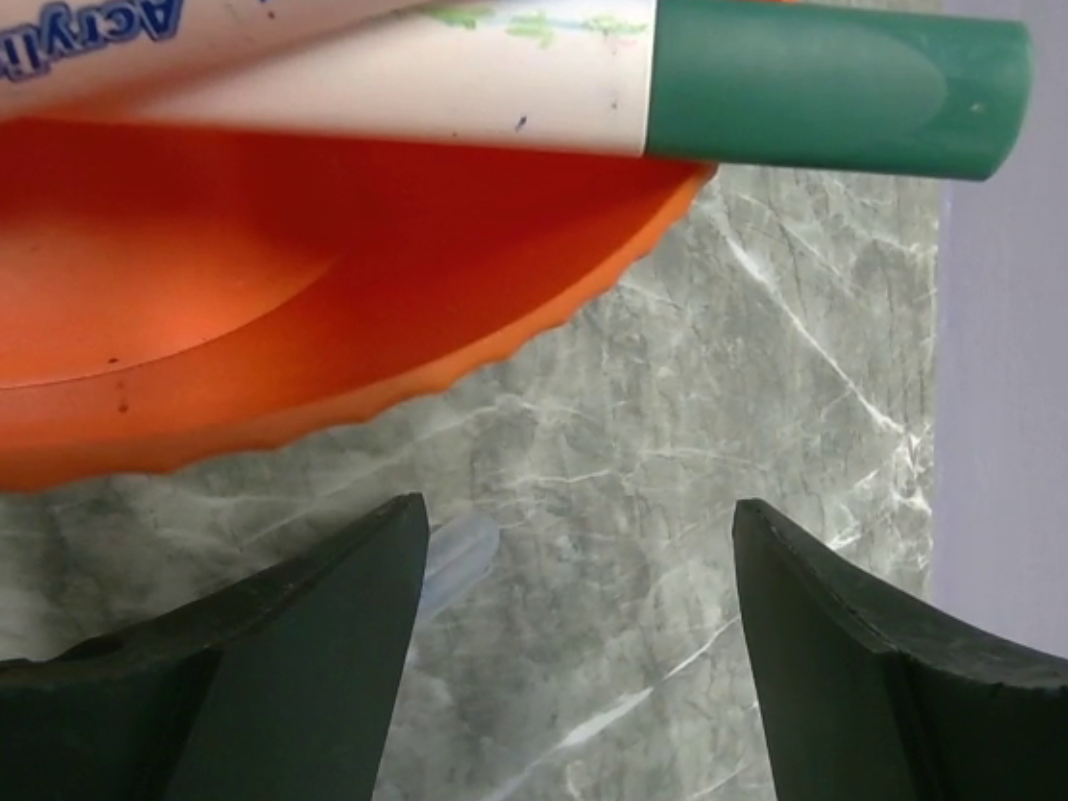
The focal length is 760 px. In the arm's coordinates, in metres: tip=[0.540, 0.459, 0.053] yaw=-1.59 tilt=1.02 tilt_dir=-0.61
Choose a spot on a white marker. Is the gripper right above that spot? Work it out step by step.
White marker: at (64, 31)
Where the gripper would land: (491, 492)
Offset right in the picture ≈ -0.085 m
Offset up in the picture ≈ 0.054 m
Picture right, in the arm's axes = (cos(yaw), sin(yaw)) = (cos(-1.59), sin(-1.59)) = (-0.019, -1.000)
Picture up, in the arm's axes = (-sin(yaw), cos(yaw)) = (1.000, -0.019)
Move = offset right · picture right + offset up · picture up = -0.085 · (-0.019, -1.000) + 0.054 · (1.000, -0.019) = (0.056, 0.084) m
Goal = tip + move = (0.540, 0.459) + (0.056, 0.084) = (0.596, 0.543) m
Distance to move = √(0.056² + 0.084²) = 0.101 m
Lined up (within 0.02 m)? 0.101 ≥ 0.02, so no
